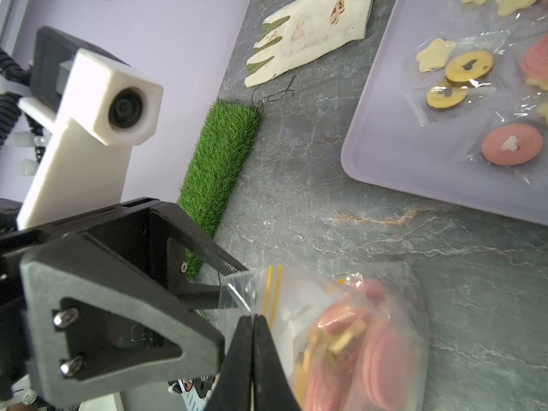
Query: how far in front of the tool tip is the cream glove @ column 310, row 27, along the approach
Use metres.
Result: 0.392
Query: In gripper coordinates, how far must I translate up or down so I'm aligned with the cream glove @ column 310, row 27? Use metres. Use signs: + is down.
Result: -0.154
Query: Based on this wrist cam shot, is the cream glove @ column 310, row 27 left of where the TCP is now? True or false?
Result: false
